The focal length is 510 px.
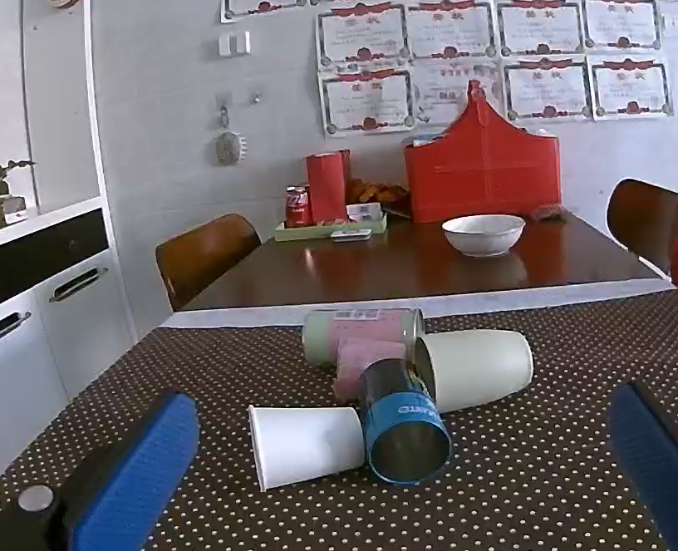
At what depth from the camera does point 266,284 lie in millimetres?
988

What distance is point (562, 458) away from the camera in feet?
1.26

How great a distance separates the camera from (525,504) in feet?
1.13

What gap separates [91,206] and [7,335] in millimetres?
597

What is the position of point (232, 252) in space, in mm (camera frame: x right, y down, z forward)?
(-277, -58, 1306)

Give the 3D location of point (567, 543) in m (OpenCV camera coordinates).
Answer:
(0.152, 0.191, 0.296)

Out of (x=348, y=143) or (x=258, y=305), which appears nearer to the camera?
(x=258, y=305)

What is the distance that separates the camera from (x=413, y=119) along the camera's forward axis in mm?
1483

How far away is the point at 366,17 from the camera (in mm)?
1412

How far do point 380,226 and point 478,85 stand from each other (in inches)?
18.53

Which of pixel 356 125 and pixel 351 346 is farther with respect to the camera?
pixel 356 125

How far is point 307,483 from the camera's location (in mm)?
417

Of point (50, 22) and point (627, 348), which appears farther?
point (50, 22)

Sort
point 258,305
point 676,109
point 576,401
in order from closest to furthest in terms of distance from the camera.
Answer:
point 576,401, point 258,305, point 676,109

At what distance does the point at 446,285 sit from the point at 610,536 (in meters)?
0.59

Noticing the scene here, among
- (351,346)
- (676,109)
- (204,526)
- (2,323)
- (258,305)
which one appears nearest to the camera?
(204,526)

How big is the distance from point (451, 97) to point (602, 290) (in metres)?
0.93

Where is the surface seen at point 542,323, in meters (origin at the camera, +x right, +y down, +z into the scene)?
(0.271, 0.067, 0.646)

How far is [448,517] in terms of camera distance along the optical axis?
0.35m

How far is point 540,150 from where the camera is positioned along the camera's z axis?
1.25 m

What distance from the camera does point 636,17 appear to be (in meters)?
1.25

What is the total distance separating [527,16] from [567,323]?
1124 millimetres

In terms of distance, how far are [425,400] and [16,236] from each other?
4.388 feet
